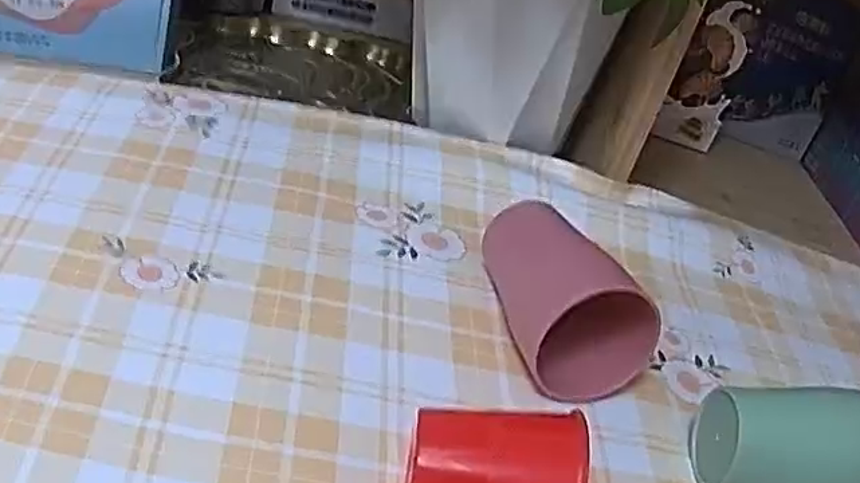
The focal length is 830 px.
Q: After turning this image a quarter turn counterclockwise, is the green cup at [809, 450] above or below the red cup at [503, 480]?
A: Above
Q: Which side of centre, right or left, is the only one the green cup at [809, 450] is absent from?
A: Left
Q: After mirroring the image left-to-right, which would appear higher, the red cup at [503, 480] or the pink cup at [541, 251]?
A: The pink cup
